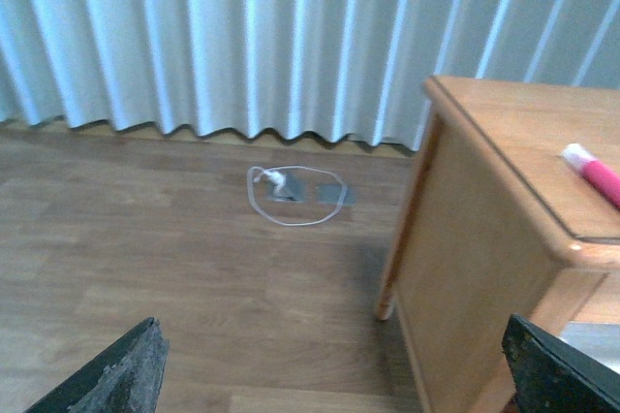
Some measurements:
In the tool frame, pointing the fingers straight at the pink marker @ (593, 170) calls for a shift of 256 mm right and 49 mm down.
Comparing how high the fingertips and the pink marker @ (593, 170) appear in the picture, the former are lower.
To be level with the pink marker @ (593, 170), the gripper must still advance 266 mm.
